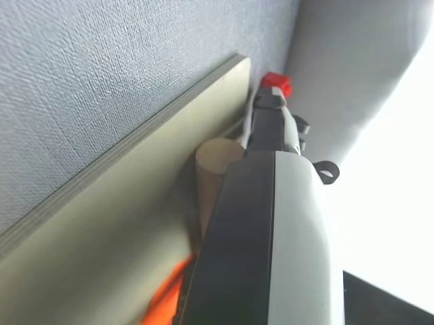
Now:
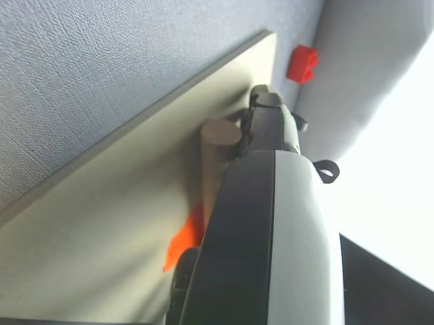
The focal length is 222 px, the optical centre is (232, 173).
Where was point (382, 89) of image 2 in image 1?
[363, 114]
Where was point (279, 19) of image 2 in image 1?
[252, 41]
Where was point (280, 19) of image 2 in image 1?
[252, 41]
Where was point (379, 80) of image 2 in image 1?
[360, 104]
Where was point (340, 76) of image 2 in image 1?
[317, 101]
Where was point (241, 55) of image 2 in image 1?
[208, 92]
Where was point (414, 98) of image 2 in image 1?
[396, 121]
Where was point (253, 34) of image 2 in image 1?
[222, 62]
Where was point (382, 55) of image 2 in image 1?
[363, 78]
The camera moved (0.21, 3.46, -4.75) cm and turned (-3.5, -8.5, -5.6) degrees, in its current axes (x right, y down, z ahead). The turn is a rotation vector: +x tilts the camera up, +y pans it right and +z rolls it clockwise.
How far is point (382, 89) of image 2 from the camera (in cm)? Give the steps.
In image 1: (363, 114)
Lens distortion: small
With the camera's turn undone = (363, 114) rotated by (3.5, 8.5, 5.6) degrees = (422, 108)
Parallax in x = 422 - 382 = 40 px
Pixels from centre = 422 - 232 = 190 px
Depth = (focal length * move right - pixels from centre * move ahead) / parallax = (222 * 0.21 - 190 * (-4.75)) / 40 = (46.62 - (-902.5)) / 40 = 949.12 / 40 = 23.7 cm
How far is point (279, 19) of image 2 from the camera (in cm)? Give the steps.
In image 1: (252, 41)
Lens distortion: small
With the camera's turn undone = (252, 41) rotated by (3.5, 8.5, 5.6) degrees = (302, 22)
Parallax in x = 302 - 279 = 23 px
Pixels from centre = 302 - 232 = 70 px
Depth = (focal length * move right - pixels from centre * move ahead) / parallax = (222 * 0.21 - 70 * (-4.75)) / 23 = (46.62 - (-332.5)) / 23 = 379.12 / 23 = 16.5 cm
